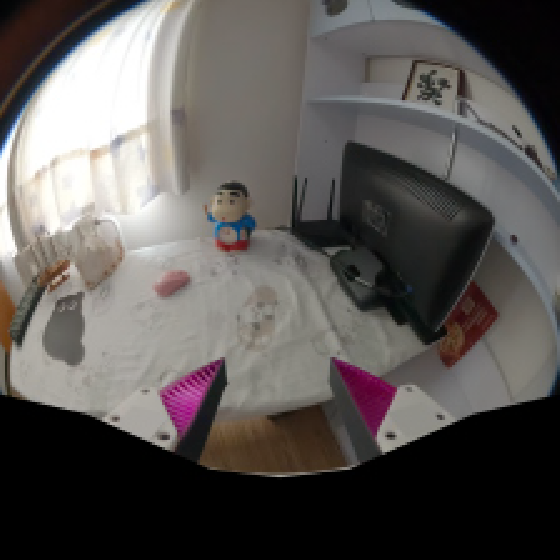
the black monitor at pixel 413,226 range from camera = 39.2 centimeters
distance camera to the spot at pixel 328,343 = 48.7 centimeters
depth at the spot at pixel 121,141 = 47.4 centimeters
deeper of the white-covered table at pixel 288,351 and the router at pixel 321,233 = the router
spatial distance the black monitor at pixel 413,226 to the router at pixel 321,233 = 42.4 centimeters
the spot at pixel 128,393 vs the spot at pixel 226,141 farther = the spot at pixel 226,141
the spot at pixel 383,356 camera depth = 46.9 centimeters
